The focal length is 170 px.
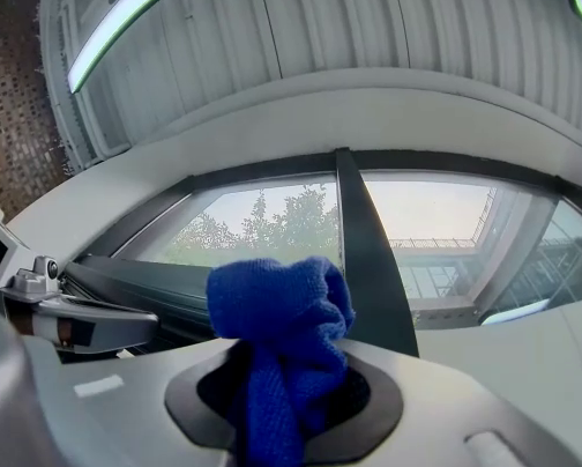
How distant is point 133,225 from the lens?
2.145ft

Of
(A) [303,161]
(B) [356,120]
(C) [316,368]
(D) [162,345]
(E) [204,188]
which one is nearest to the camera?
(C) [316,368]

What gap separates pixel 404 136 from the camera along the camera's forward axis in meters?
0.695

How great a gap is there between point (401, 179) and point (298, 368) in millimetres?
890

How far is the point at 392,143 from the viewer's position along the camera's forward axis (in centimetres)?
72.9

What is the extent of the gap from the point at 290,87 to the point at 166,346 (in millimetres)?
1000

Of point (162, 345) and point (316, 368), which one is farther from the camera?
point (162, 345)

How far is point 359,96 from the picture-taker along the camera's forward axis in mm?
651

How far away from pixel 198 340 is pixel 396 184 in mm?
862

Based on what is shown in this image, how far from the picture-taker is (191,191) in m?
1.028

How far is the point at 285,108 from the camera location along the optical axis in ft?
2.430

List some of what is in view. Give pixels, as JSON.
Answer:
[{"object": "ceiling light", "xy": [116, 21]}, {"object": "bunched blue cloth", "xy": [278, 317]}]

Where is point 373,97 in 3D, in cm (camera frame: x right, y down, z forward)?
(36.5, -61.0, 63.9)

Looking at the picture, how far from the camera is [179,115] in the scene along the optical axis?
3.423 feet

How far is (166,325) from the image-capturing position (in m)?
0.159

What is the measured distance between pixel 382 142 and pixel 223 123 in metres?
0.808

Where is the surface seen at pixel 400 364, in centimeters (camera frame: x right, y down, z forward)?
(4.2, 4.9, 5.0)

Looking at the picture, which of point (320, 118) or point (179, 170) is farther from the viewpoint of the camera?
point (179, 170)
